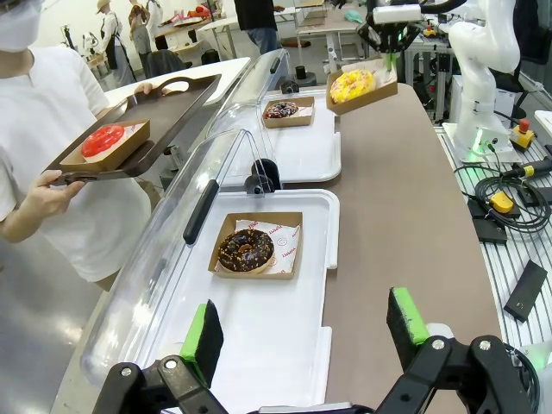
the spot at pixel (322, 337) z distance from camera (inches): 15.1
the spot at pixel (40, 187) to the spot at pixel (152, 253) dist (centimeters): 28.9
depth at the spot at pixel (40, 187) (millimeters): 430
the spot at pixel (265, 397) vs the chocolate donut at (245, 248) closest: spot at pixel (265, 397)
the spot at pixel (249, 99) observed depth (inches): 23.1
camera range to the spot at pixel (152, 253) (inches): 13.4
